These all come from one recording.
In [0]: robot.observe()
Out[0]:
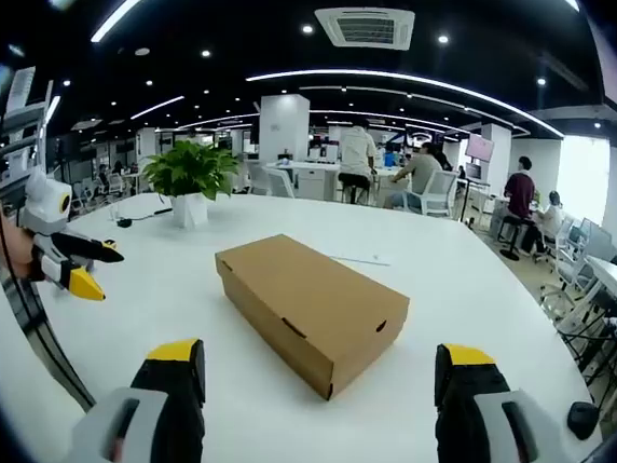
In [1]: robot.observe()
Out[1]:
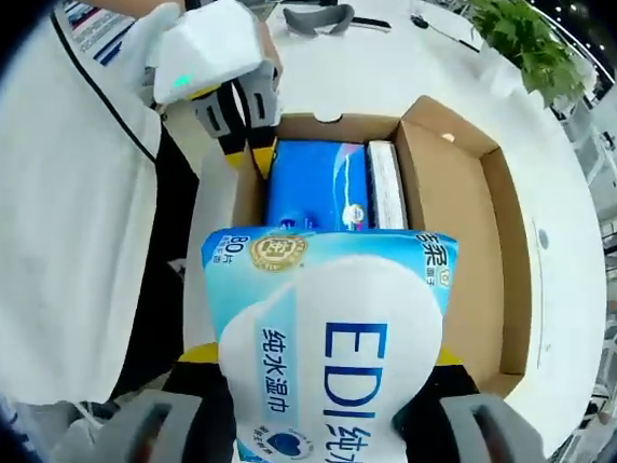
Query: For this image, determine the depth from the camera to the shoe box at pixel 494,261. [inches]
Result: 7.7
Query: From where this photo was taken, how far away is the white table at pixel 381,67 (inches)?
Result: 14.5
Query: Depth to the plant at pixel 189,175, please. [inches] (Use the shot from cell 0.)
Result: 26.9
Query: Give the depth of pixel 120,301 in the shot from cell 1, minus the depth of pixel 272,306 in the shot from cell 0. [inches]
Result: -4.8
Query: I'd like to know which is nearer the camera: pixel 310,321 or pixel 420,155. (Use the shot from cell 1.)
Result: pixel 310,321
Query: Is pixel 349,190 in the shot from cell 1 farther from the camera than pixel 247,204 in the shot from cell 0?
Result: No
